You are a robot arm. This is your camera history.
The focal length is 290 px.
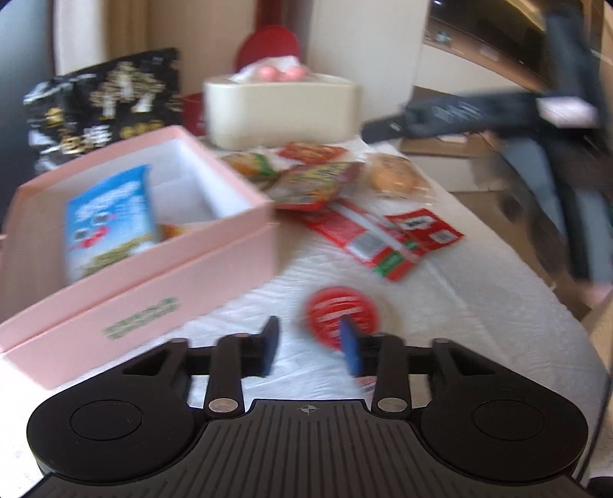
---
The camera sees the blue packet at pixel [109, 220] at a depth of 7.2 in.
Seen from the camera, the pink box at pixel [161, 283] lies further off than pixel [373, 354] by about 2.1 in.
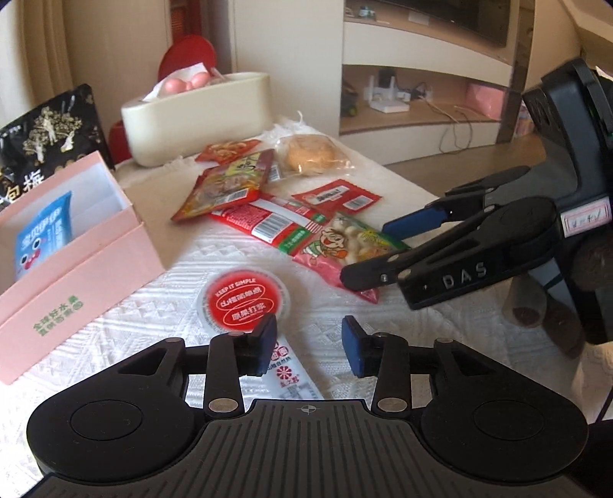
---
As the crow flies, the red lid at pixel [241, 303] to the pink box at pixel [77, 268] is 4.8 in.
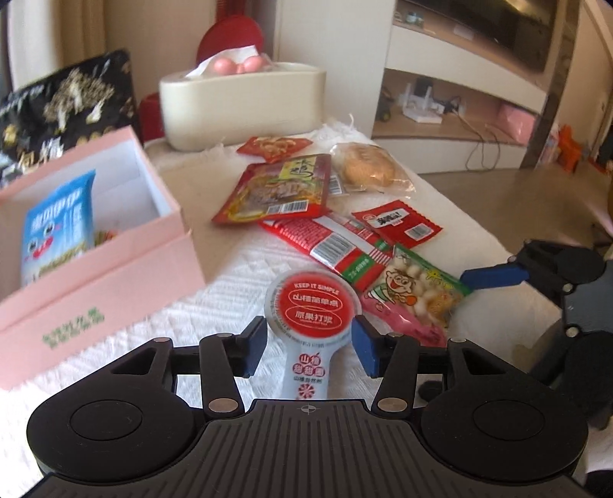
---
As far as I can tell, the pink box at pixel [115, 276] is 5.3 in from the camera.
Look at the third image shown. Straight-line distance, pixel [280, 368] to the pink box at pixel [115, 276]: 4.3 in.
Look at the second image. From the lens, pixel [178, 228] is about 10.1 in away.
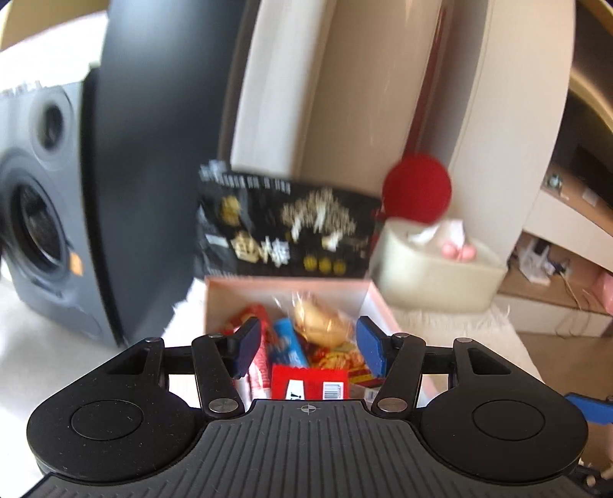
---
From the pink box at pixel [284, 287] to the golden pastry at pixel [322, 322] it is 2.8 in.
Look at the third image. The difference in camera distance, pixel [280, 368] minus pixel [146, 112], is -11.4 in.
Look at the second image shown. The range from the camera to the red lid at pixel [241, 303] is 7.0 in.
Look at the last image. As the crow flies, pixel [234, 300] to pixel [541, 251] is 73.2 in.
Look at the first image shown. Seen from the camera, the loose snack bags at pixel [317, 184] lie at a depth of 10.6 in.
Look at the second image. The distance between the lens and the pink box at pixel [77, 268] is 5.9 in.
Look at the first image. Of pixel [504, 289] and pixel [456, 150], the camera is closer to pixel [504, 289].
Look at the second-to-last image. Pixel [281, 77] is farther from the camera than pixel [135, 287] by 6.7 in.
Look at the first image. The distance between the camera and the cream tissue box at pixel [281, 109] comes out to 13.8 in.
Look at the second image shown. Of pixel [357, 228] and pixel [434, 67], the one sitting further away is pixel [434, 67].
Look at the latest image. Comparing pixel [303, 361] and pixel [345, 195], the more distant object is pixel [345, 195].
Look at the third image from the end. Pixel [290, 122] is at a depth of 18.3 in.
